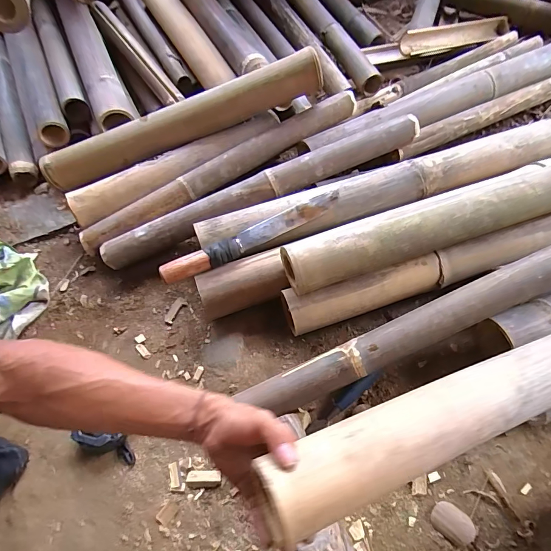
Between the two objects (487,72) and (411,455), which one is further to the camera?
(487,72)

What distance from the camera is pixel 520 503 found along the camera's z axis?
49.3 centimetres

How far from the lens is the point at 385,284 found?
0.61 metres

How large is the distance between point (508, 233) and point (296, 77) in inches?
19.67

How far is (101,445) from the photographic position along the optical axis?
1.777 ft

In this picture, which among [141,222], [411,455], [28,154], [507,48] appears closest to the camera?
[411,455]

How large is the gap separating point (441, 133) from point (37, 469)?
98.7 centimetres

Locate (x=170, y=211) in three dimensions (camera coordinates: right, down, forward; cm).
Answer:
(-20.8, -12.6, 74.0)

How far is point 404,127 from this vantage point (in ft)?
2.44

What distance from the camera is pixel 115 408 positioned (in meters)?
0.37

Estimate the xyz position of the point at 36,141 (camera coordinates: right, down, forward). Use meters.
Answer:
(-0.533, -0.297, 0.845)

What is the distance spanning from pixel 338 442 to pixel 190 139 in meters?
0.69

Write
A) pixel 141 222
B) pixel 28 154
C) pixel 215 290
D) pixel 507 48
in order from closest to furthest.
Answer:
1. pixel 215 290
2. pixel 141 222
3. pixel 28 154
4. pixel 507 48

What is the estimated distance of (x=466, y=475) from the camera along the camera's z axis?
519 millimetres

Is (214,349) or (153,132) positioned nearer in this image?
(214,349)

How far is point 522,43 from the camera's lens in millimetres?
1000

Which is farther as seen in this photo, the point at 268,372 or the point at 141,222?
the point at 141,222

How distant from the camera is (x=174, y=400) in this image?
383mm

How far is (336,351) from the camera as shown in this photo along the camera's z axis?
55.8cm

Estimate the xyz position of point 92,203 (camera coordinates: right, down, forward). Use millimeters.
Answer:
(-356, -138, 728)

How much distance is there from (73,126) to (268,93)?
45.8 centimetres

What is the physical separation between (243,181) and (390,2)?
3.061 feet

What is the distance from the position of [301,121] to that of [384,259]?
400mm
